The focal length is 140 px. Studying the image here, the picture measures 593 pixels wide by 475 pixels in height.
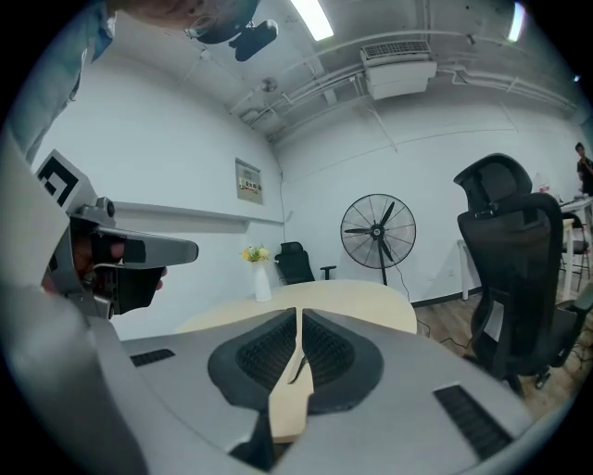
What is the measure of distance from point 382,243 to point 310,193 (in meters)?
1.277

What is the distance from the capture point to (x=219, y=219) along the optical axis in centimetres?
137.4

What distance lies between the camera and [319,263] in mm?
2045

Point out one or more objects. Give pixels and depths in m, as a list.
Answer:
- standing fan (379, 233): 1.311 m

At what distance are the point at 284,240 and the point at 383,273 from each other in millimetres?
1474

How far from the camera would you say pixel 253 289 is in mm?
1587

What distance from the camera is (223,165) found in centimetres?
133.7

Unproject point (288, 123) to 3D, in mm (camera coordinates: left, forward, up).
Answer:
(183, 2076, 2018)

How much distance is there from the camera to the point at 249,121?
1.771 meters

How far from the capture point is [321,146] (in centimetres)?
200.8

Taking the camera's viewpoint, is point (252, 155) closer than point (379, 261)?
No

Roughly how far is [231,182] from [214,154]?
0.361 metres

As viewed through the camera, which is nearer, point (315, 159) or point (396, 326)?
point (396, 326)

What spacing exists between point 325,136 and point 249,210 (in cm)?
170.9

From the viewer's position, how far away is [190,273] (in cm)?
100.9

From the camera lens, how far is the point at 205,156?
3.726 feet

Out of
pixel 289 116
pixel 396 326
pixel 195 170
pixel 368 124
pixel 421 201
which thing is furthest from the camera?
pixel 289 116

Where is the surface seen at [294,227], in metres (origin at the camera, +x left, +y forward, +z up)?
(0.076, 2.235, 0.155)
